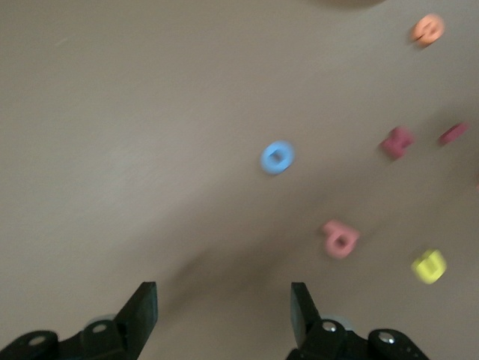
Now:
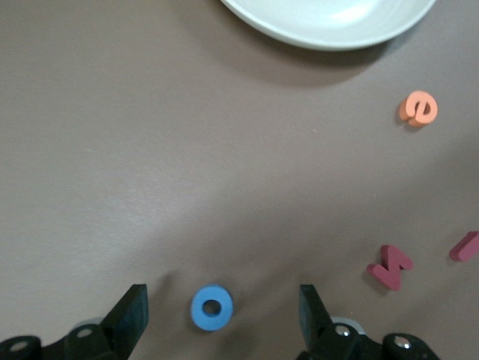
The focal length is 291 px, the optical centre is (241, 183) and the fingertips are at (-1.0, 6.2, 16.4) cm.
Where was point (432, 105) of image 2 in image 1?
[438, 27]
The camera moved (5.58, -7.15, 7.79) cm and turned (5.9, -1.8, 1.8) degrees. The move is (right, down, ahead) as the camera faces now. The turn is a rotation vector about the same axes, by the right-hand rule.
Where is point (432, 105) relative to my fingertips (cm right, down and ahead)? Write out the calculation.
Match in image 1: (438, 27)
Lens distortion: small
With the camera's turn undone = (438, 27) rotated by (-5.9, 1.8, -1.8) degrees = (437, 55)
Shift in y = 55 - 105 = -50 px
Pixels from centre = 55 - 183 = -128 px
Depth = (focal length * move down - pixels from centre * move ahead) / shift = (291 * (-7.15) - (-128) * 7.79) / (-50) = (-2080.65 - (-997.12)) / (-50) = -1083.53 / (-50) = 21.7 cm
Right of the camera = (x - centre x) * depth / focal length = (432 - 241) * 21.7 / 291 = 14.2 cm
Down from the camera = (y - centre y) * depth / focal length = (105 - 183) * 21.7 / 291 = -5.8 cm
From the fingertips = (right, down, depth) - fingertips = (14.2, -5.8, 21.7) - (-1.0, 6.2, 16.4) = (15.2, -12.0, 5.3) cm
Between the fingers? no
